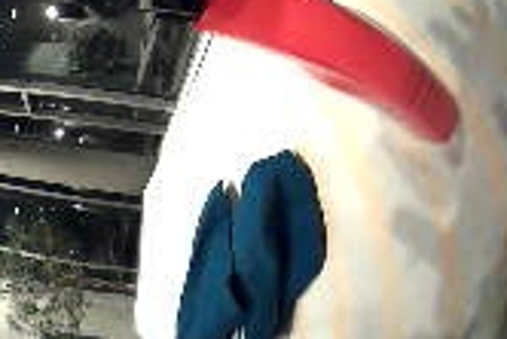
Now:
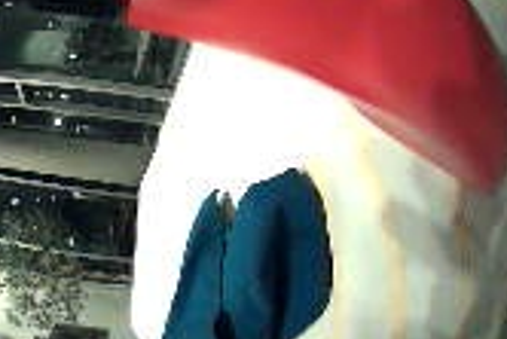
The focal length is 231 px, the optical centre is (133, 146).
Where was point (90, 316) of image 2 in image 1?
[91, 324]
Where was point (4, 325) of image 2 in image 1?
[5, 332]
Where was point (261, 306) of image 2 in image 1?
[268, 261]
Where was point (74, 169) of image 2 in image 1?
[76, 179]
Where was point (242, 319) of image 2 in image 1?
[253, 275]
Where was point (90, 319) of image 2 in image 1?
[91, 327]
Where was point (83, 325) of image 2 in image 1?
[85, 333]
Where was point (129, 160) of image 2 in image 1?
[131, 170]
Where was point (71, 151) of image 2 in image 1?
[73, 161]
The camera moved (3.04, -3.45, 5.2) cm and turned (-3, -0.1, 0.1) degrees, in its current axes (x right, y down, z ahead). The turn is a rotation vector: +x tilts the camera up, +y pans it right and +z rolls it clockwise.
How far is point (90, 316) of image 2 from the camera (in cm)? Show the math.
Match in image 1: (91, 324)
Lens distortion: too large to triangulate
Estimated depth ~ 274.9 cm
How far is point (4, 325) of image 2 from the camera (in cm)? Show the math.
Match in image 1: (5, 332)
Lens distortion: too large to triangulate
Estimated depth ~ 239.5 cm
